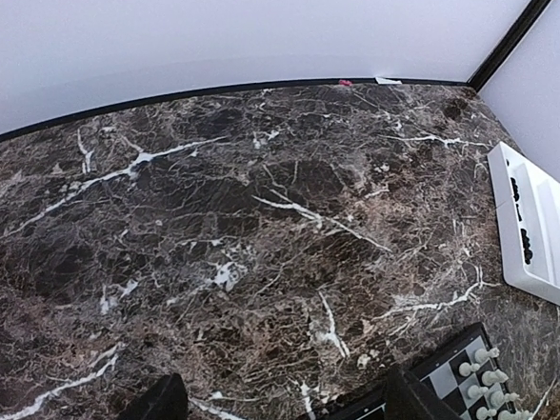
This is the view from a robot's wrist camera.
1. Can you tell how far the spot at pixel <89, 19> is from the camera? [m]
0.277 m
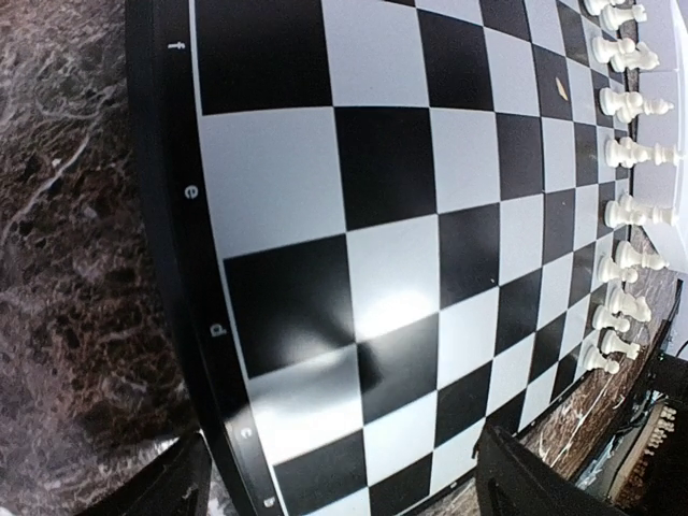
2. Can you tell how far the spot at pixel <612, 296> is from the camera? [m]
0.200 m
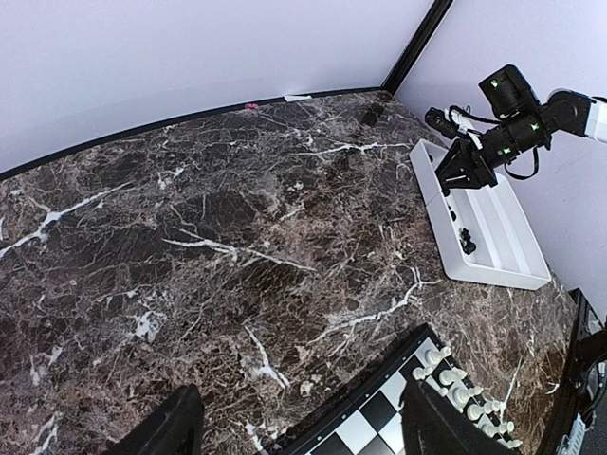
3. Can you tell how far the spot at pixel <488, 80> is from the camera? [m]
0.382 m
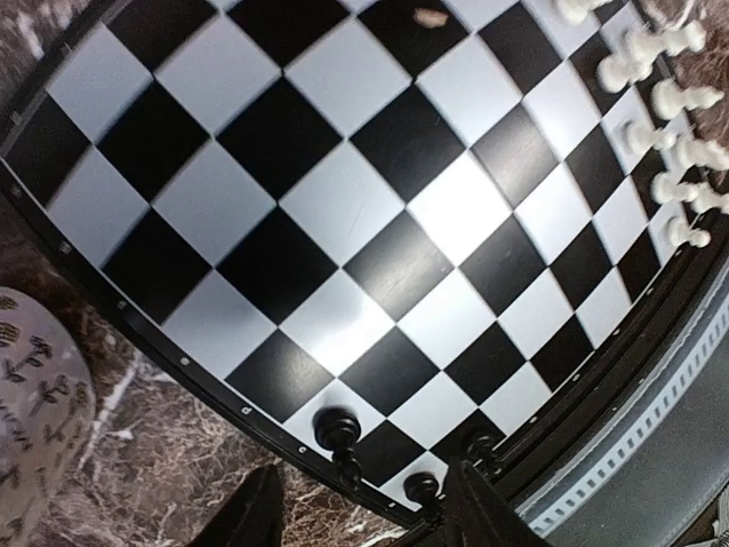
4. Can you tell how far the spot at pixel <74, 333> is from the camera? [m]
0.139 m
